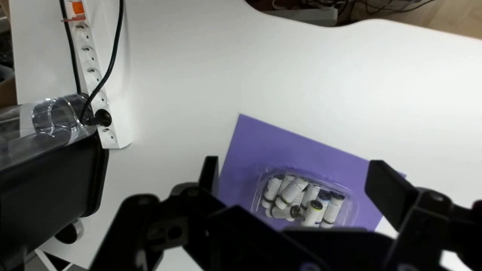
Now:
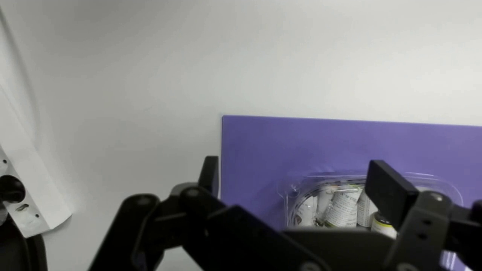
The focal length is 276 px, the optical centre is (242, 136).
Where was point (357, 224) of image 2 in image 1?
[301, 204]
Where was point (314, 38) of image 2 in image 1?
[308, 86]
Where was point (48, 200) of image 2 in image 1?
[121, 130]
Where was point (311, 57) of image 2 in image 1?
[303, 96]
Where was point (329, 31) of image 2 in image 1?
[318, 84]
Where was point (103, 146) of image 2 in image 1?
[162, 108]
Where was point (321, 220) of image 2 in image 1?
[280, 194]
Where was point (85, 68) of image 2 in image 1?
[165, 59]
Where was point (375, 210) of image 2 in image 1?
[314, 198]
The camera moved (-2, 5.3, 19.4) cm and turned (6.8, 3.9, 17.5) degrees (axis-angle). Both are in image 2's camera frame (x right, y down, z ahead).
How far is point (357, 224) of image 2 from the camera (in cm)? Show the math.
In image 1: (301, 204)
Lens distortion: small
Corrected for the turn = (301, 204) rotated by (-6.8, -3.9, -17.5) degrees = (306, 219)
Disparity in x = 306 - 357 = -51 px
Pixels from centre = 306 - 242 = 64 px
Depth = (focal length * move right - pixels from centre * move ahead) / disparity = (276 * (-2) - 64 * 19.4) / (-51) = (-552 - 1241.6) / (-51) = -1793.6 / (-51) = 35.2 cm
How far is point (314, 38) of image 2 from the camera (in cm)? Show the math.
In image 1: (308, 86)
Lens distortion: small
Corrected for the turn = (308, 86) rotated by (-6.8, -3.9, -17.5) degrees = (275, 105)
Disparity in y = 105 - 38 = 67 px
Pixels from centre = 105 - 136 = -31 px
Depth = (focal length * move down - pixels from centre * move ahead) / disparity = (276 * 5.3 - (-31) * 19.4) / 67 = (1462.8 - (-601.4)) / 67 = 2064.2 / 67 = 30.8 cm
